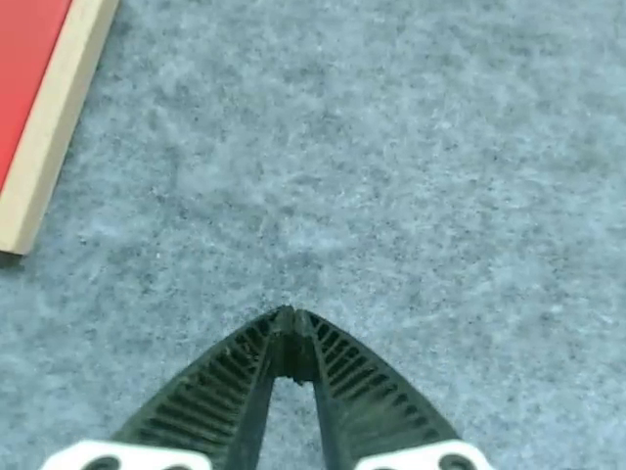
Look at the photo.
Question: depth of the spot at pixel x=447, y=74
Measure in m.
Answer: About 0.155 m.

Question: What's the camera depth reading for the spot at pixel x=588, y=322 (m)?
Answer: About 0.141 m.

Question: What distance is there between the spot at pixel x=588, y=322 and the spot at pixel x=476, y=378 (m)?
Answer: About 0.041 m.

Question: Give me the range from the camera to the spot at pixel x=360, y=207. Measure in m.
Answer: About 0.144 m.

